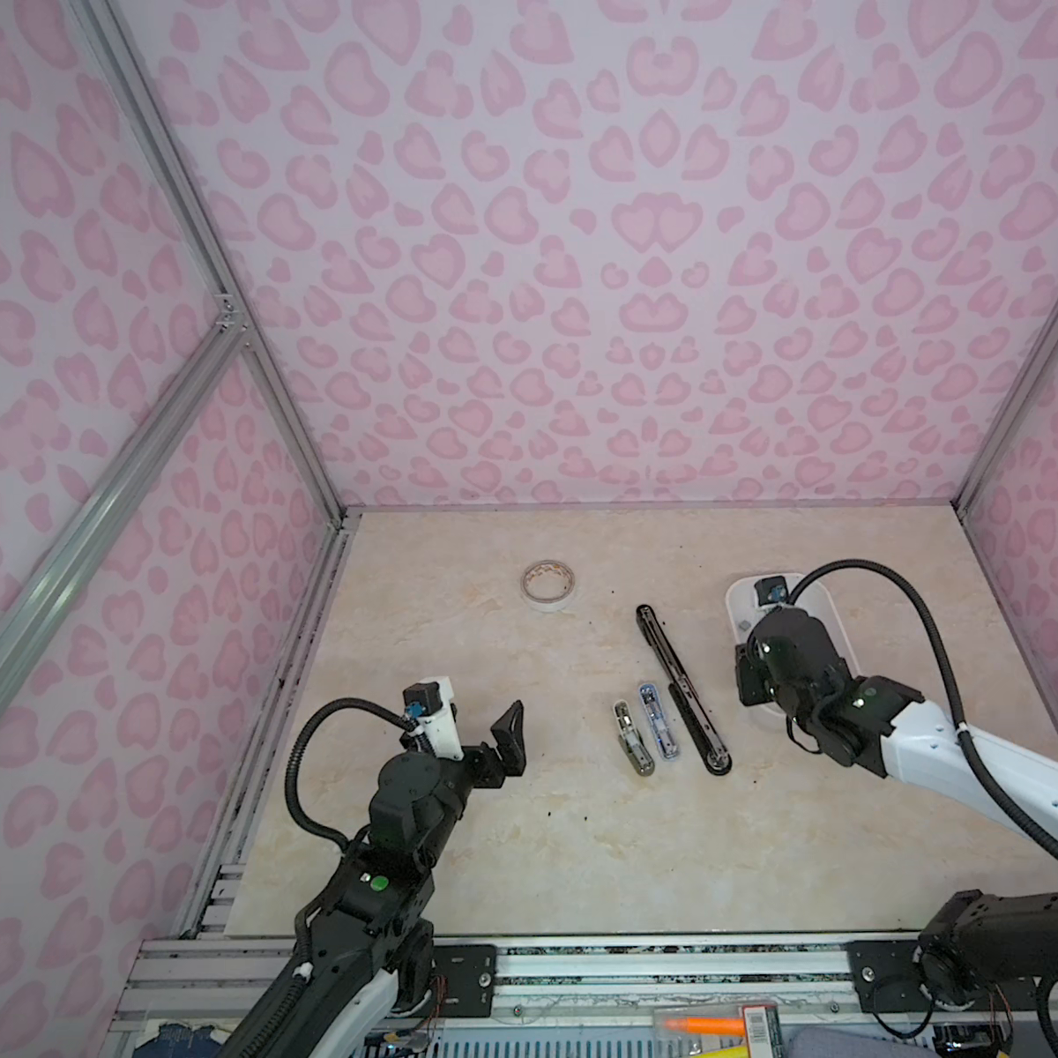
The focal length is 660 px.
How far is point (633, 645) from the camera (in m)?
1.04
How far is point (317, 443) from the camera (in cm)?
115.5
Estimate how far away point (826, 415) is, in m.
1.12
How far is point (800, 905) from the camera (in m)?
0.80
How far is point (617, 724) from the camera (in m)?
0.92
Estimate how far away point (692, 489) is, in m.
1.24
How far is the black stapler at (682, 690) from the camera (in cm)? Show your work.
Endpoints: (639, 604), (724, 775)
Actual span ≈ 28.8 cm
Span in the image = sqrt((724 - 639)^2 + (775 - 604)^2) = 191 px
Depth = focal length * actual span / span in the image = 660 * 28.8 / 191 = 99.5 cm
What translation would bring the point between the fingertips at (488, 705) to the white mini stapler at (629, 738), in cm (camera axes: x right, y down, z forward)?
17.9, 6.6, 9.6
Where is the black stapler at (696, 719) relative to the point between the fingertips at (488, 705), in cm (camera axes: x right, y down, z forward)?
27.5, 4.4, 11.3
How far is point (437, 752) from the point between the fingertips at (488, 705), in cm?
10.3
